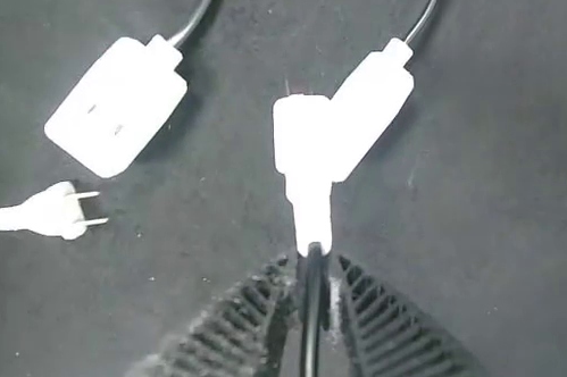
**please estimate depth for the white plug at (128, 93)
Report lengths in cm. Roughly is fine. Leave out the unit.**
20

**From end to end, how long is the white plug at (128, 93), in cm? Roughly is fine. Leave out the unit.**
6

